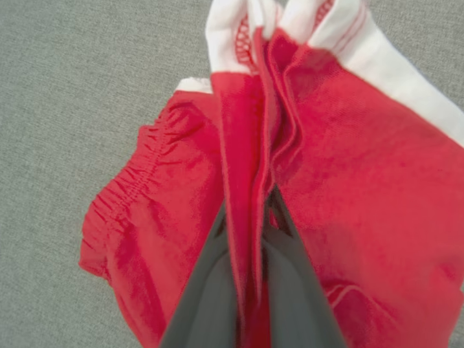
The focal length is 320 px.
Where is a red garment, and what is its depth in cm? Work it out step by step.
Location: (345, 125)
Edge pixels: (163, 110), (460, 286)
Size in pixels = √((460 − 163)² + (286 − 110)²) = 345 px
Physical size ≈ 15.8 cm
Distance from the camera = focal length × physical size ÷ size in pixels = 320 × 15.8 ÷ 345 = 14.7 cm
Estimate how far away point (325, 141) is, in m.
0.147
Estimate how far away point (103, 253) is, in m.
0.149
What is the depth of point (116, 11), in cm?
22.6
